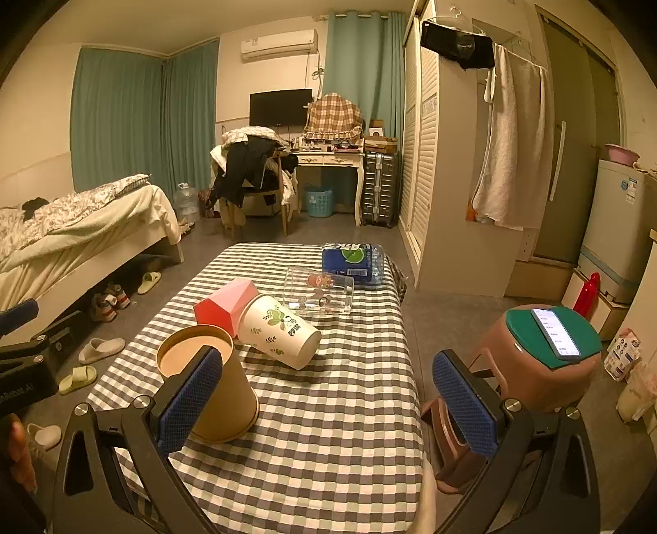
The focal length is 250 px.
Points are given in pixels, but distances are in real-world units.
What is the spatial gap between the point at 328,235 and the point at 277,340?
76.91 inches

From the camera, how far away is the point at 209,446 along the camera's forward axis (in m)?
0.181

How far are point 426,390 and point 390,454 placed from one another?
734 millimetres

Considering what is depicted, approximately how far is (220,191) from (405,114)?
1.916m

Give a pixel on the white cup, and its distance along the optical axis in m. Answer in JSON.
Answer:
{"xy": [278, 331], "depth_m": 0.267}

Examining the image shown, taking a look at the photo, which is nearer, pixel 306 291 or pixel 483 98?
pixel 306 291

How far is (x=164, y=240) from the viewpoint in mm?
1570

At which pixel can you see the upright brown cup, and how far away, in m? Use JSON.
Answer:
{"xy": [231, 397], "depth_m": 0.182}

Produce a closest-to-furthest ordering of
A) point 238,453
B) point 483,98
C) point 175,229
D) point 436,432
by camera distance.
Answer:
1. point 238,453
2. point 436,432
3. point 483,98
4. point 175,229

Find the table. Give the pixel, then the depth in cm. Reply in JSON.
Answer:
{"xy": [341, 435], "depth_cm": 20.7}

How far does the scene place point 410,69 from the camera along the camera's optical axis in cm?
168.9

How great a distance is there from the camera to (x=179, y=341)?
7.93 inches

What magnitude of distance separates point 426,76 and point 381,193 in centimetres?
119.3

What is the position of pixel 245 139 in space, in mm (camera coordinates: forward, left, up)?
(1490, 564, 932)

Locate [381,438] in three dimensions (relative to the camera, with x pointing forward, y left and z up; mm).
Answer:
(200, -50, -153)

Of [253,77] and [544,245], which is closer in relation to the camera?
[544,245]

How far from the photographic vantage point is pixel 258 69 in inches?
85.07

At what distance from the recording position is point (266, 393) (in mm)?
249

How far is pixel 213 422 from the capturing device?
17.5 centimetres

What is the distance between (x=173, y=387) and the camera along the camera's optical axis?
7.1cm
